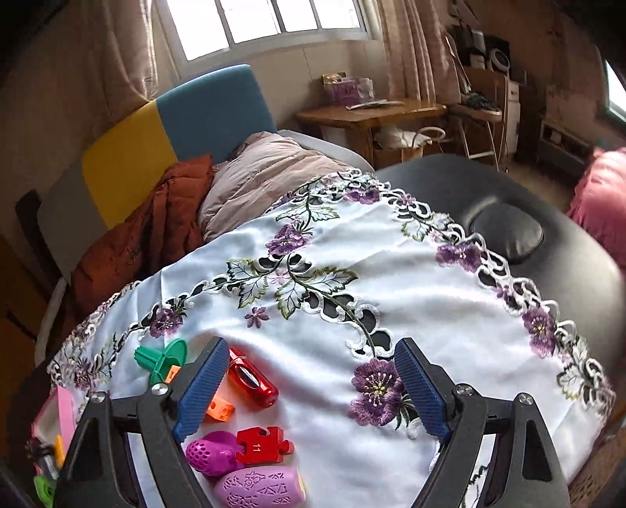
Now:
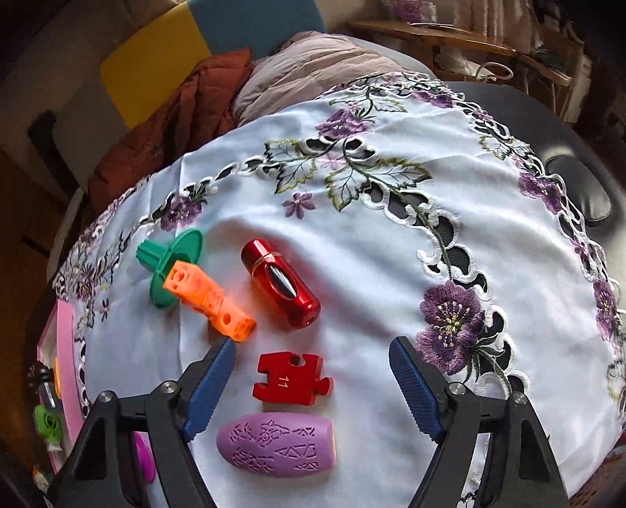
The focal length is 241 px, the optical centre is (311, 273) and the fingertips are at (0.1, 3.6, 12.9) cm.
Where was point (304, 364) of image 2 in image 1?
[269, 433]
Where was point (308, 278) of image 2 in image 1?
[267, 373]
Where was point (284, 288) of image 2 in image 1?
[251, 381]
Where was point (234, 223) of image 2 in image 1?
[209, 334]
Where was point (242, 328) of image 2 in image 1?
[224, 411]
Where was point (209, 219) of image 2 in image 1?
[189, 330]
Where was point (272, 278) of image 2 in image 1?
[241, 375]
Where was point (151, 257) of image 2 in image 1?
[148, 360]
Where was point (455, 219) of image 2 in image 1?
[375, 309]
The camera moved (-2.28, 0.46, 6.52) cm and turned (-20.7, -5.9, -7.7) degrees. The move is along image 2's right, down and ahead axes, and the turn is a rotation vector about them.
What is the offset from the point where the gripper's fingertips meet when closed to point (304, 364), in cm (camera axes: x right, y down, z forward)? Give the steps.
Match in image 1: (269, 433)
Lens distortion: too large to triangulate
Estimated depth ≈ 14.2 cm
Right of the camera ≈ -0.5 cm
Down from the camera ≈ 5.7 cm
Offset = (right, down, depth) - fingertips = (-0.5, 5.7, 14.2) - (0.1, 3.6, 12.9) = (-0.6, 2.1, 1.3) cm
Between the fingers? no
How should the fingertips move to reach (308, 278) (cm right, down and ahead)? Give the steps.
Match in image 1: (267, 373)
Lens distortion: too large to triangulate
Estimated depth ≈ 16.8 cm
Right of the camera = (x - centre x) · depth / focal length = (308 - 311) · 16.8 / 241 = -0.2 cm
Down from the camera = (y - centre y) · depth / focal length = (278 - 273) · 16.8 / 241 = 0.3 cm
Offset = (right, down, depth) - fingertips = (-0.2, 0.3, 16.8) - (0.1, 3.6, 12.9) = (-0.3, -3.3, 3.9) cm
Between the fingers? no
